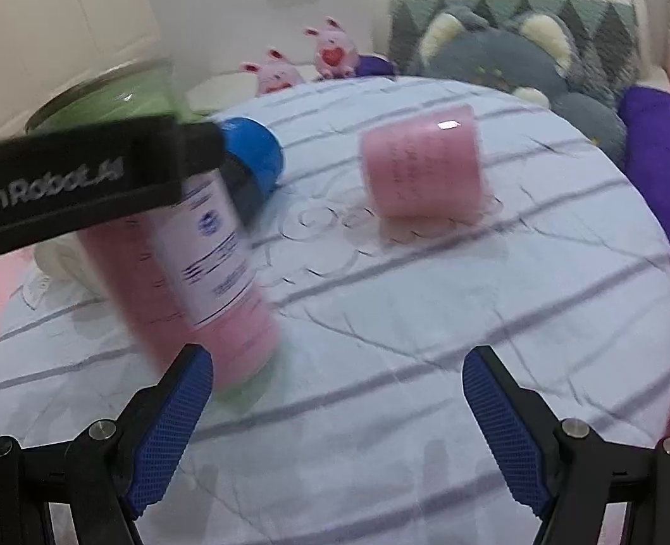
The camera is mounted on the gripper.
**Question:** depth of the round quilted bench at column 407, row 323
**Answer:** about 18.2 centimeters

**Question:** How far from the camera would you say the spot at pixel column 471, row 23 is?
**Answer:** about 71.4 centimeters

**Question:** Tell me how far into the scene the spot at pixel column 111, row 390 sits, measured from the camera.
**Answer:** about 19.2 centimeters

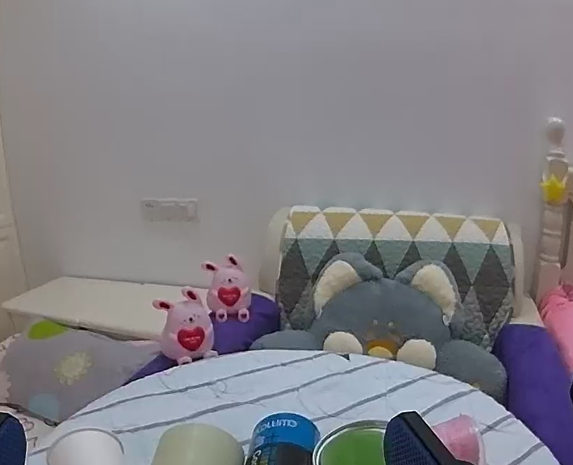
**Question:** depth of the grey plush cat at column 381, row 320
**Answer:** about 99.0 centimeters

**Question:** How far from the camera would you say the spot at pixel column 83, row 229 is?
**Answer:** about 170.0 centimeters

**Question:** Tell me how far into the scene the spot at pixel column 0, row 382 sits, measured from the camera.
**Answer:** about 107.5 centimeters

